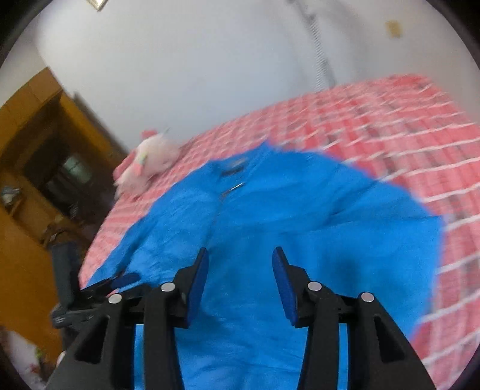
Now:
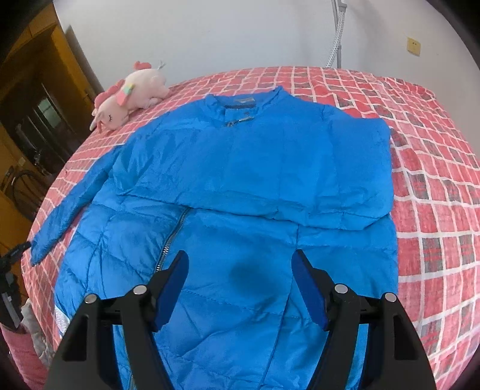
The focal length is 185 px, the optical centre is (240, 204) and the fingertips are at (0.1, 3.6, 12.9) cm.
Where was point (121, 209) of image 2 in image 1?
[152, 275]
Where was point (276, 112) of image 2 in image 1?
[263, 173]
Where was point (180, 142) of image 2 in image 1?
[189, 215]
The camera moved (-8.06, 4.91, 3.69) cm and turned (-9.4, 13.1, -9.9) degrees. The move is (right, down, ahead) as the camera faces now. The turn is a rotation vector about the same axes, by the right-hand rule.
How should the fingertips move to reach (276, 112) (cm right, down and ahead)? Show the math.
Match in image 1: (263, 173)
Lens distortion: too large to triangulate
Estimated depth ≈ 28.2 cm
Right of the camera ≈ 6.2 cm
Down from the camera ≈ -15.7 cm
From the fingertips = (right, down, depth) - fingertips = (6.2, -15.7, 28.2) - (0.1, 3.6, 12.9) = (6.1, -19.3, 15.3) cm
Between the fingers? no
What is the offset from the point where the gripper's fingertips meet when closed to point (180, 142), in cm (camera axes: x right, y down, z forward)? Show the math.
Match in image 1: (189, 215)
Lens distortion: small
Without the rotation = (189, 215) rotated by (9.4, -13.1, 9.9) degrees = (140, 170)
Shift in x = 140 - 180 = -40 px
Pixels from centre = 140 - 240 = -100 px
Depth = (focal length · move right - pixels from centre · move ahead) / shift = (185 · (-8.06) - (-100) · 3.69) / (-40) = (-1491.1 - (-369)) / (-40) = -1122.1 / (-40) = 28.1 cm
Right of the camera ≈ -9.9 cm
Down from the camera ≈ -10.3 cm
From the fingertips = (right, down, depth) - fingertips = (-9.9, -10.3, 28.1) - (0.1, 3.6, 12.9) = (-10.0, -13.9, 15.2) cm
Between the fingers? no
